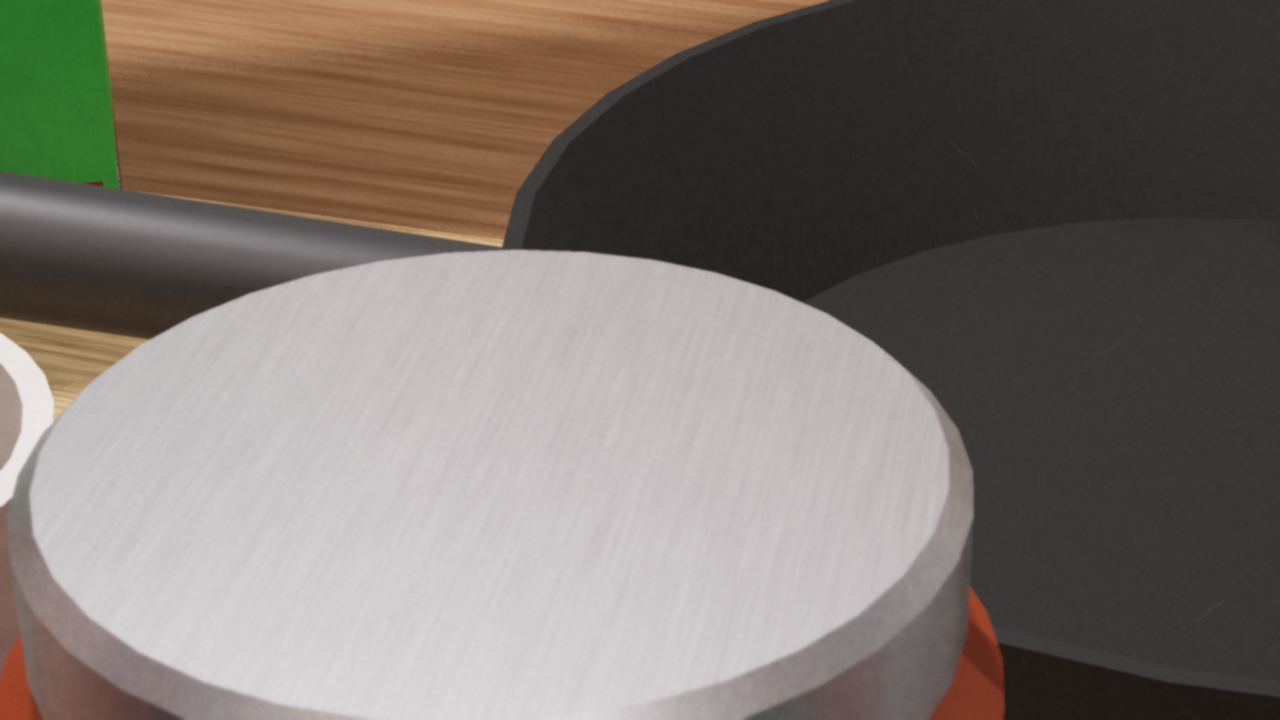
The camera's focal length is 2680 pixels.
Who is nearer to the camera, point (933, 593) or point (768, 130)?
point (933, 593)
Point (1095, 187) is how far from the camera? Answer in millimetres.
503
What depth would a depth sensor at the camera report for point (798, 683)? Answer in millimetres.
185
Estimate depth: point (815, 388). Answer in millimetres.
219
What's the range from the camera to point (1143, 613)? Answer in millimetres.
388
